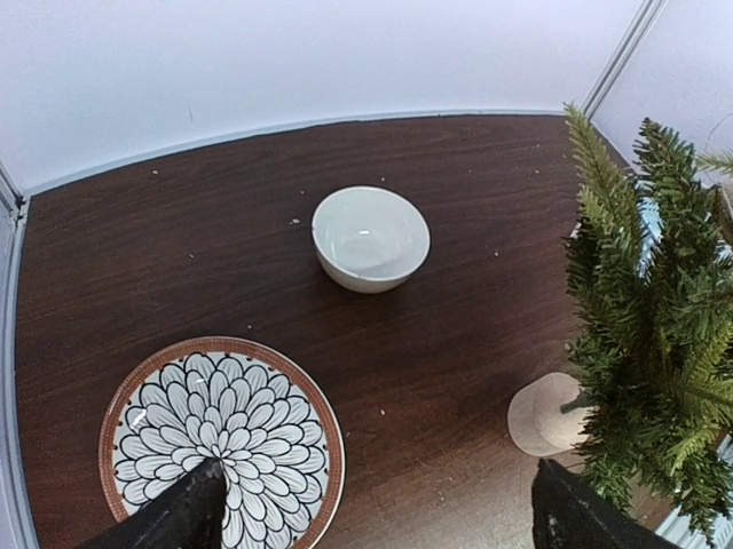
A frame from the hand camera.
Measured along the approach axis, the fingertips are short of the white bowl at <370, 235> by 34.5 centimeters.
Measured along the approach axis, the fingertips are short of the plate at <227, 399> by 17.9 centimeters.
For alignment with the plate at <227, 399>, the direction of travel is left.
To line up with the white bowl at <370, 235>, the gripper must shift left.
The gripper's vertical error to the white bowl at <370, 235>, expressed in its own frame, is 3.5 centimeters down.
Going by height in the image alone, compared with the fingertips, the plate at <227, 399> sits higher.
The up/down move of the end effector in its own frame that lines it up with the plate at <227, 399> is 13.3 centimeters down.
